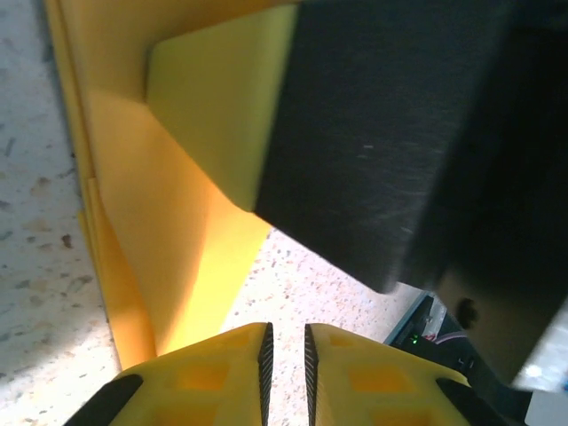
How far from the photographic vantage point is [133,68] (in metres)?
0.077

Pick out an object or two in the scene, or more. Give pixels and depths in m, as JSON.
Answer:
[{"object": "paper", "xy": [169, 240], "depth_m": 0.100}]

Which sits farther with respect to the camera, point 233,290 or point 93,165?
point 233,290

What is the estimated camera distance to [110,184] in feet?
0.264

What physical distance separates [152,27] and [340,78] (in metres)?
0.050

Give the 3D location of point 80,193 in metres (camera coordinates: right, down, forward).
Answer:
(-0.046, -0.004, 0.077)

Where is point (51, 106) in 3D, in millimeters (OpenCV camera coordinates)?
(-46, -21, 68)

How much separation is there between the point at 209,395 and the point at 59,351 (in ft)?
0.172

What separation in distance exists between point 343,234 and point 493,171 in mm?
34

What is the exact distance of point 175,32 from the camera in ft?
0.269

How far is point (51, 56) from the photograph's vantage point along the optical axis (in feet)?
0.213

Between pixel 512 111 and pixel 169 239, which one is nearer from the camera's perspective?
pixel 512 111

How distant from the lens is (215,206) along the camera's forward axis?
0.361 feet

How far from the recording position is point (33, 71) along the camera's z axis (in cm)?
6.4

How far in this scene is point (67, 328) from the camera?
8.5 cm

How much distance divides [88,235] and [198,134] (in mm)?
39

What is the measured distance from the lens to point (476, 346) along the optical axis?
2.70 inches

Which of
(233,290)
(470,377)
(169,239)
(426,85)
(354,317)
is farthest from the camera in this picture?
(470,377)
